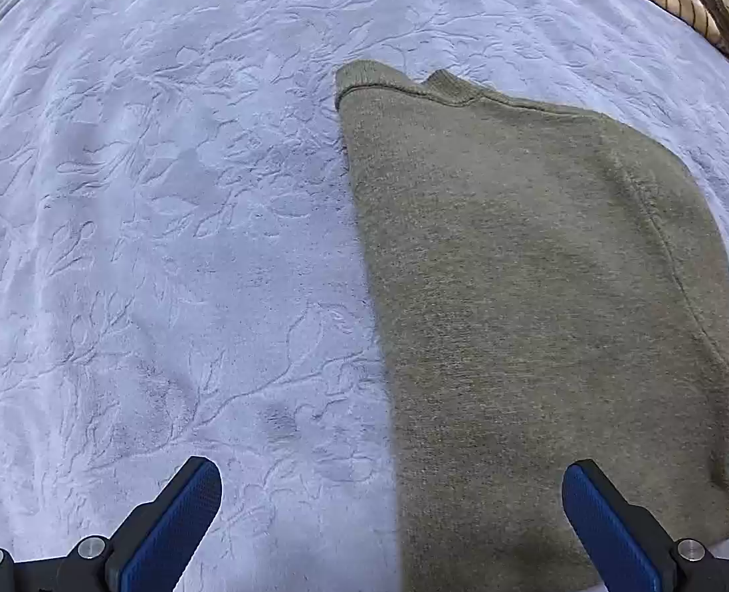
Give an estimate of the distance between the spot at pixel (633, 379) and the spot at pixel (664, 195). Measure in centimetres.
Looks like 11 centimetres.
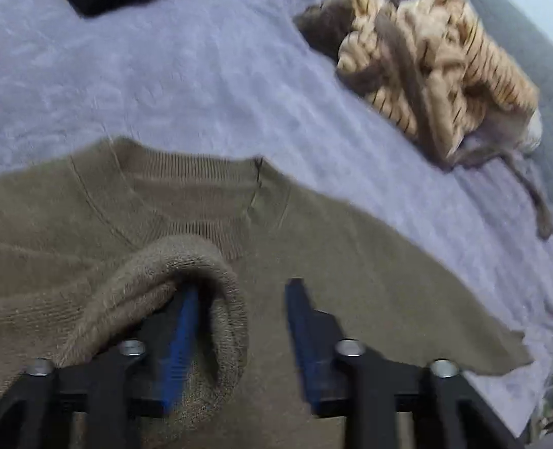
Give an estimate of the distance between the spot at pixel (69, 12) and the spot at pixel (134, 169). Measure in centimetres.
Looks like 24 centimetres.
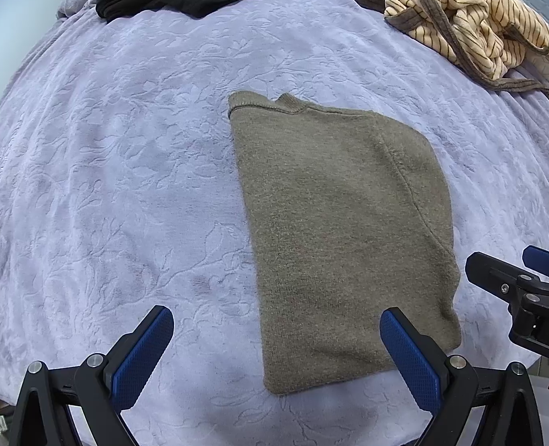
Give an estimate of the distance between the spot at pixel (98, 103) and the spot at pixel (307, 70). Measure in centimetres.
Looks like 32 centimetres.
